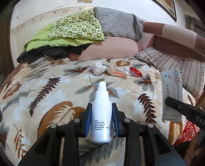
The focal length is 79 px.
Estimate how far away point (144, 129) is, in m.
0.06
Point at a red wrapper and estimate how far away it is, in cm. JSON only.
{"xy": [135, 72], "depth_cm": 38.7}
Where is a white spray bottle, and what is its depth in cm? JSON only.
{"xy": [102, 115], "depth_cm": 9.2}
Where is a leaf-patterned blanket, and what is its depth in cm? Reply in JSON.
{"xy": [42, 89], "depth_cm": 24.8}
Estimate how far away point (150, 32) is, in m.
0.69
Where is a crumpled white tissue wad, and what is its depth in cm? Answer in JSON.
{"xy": [98, 69], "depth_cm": 34.7}
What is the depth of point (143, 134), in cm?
6.1
